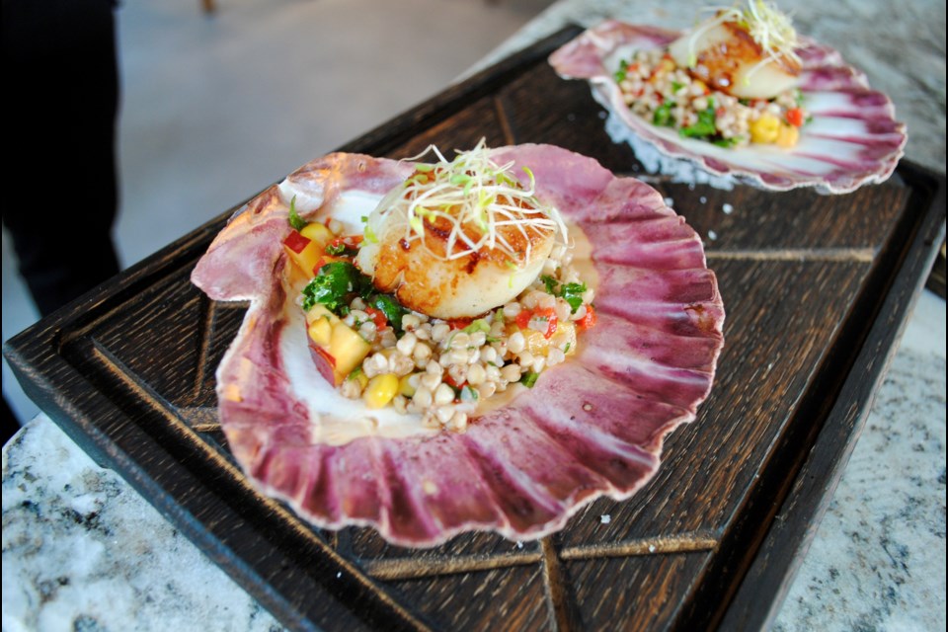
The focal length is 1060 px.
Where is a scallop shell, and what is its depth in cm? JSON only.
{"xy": [516, 437], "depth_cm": 23.6}
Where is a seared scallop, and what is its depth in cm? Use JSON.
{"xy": [457, 238], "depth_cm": 25.0}
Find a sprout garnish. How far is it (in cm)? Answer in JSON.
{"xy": [472, 203], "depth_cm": 24.9}
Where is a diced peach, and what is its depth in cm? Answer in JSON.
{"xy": [347, 350], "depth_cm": 24.3}
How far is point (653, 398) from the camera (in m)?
0.243
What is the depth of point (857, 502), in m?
0.282
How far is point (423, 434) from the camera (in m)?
0.237
